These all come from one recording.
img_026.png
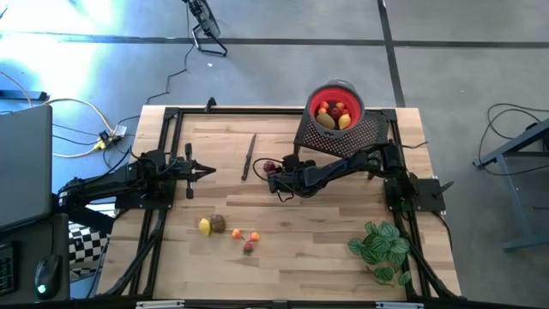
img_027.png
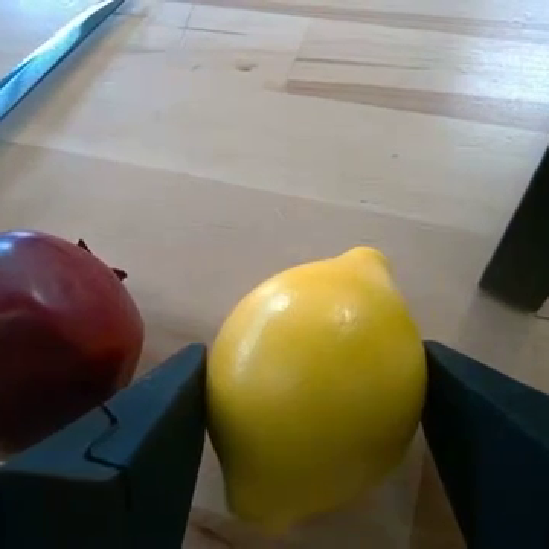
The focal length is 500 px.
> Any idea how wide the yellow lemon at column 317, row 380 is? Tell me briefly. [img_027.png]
roughly 41 millimetres
